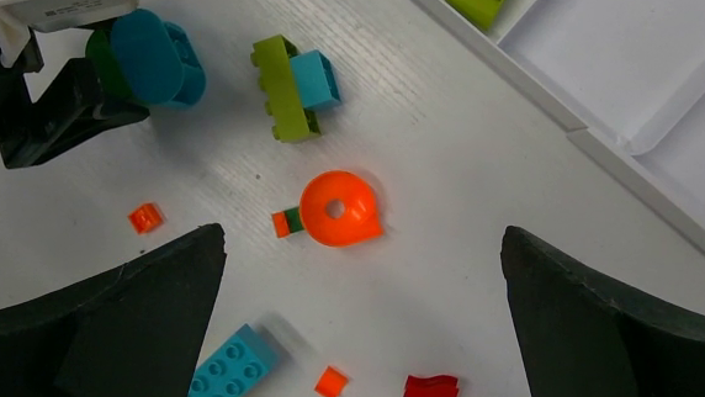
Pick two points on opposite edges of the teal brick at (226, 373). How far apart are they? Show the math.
True size ≈ 3.3 cm
Edges: (210, 355), (246, 395)
Size in the image = √((246 − 210)² + (395 − 355)²) = 54 px
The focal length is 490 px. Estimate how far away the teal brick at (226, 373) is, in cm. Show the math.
Depth = focal length × true size ÷ size in the image = 490 × 3.3 ÷ 54 = 29.9 cm
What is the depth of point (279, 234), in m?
0.30
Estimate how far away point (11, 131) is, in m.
0.24
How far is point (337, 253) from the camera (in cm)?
32.6
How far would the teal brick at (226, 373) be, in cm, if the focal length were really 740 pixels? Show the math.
Depth = focal length × true size ÷ size in the image = 740 × 3.3 ÷ 54 = 45.2 cm
